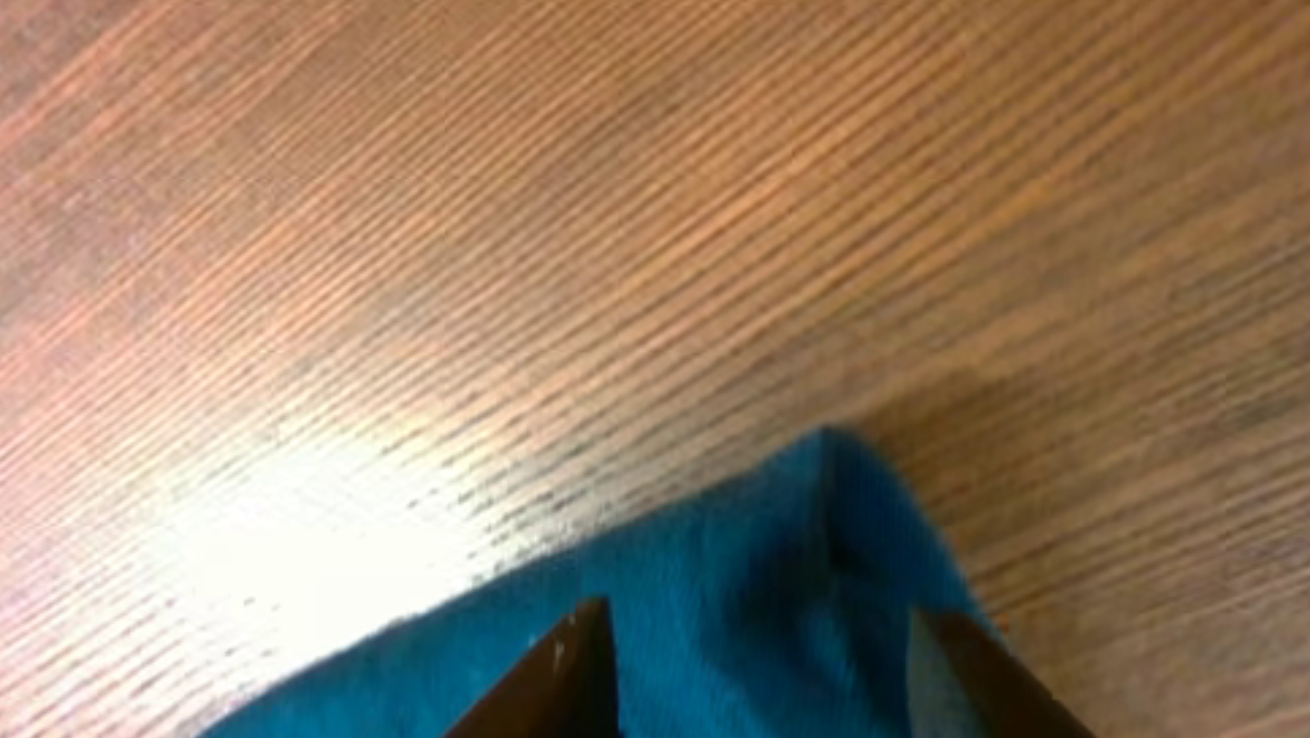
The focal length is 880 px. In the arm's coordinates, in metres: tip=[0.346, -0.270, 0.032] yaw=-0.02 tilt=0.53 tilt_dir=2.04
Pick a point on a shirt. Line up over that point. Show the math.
Shirt: pixel (741, 592)
Where the gripper would land: (856, 552)
Offset right in the picture ≈ -0.018 m
Offset up in the picture ≈ -0.007 m
Picture right, in the arm's axes = (cos(yaw), sin(yaw)) = (cos(-0.02), sin(-0.02)) = (1.000, -0.020)
Picture up, in the arm's axes = (-sin(yaw), cos(yaw)) = (0.020, 1.000)
Move = offset right · picture right + offset up · picture up = -0.018 · (1.000, -0.020) + (-0.007) · (0.020, 1.000) = (-0.018, -0.007) m
Goal = tip + move = (0.346, -0.270) + (-0.018, -0.007) = (0.328, -0.277) m
Length of the move = √((-0.018)² + (-0.007)²) = 0.019 m
Lined up already (within 0.02 m)? 0.019 < 0.02, so yes
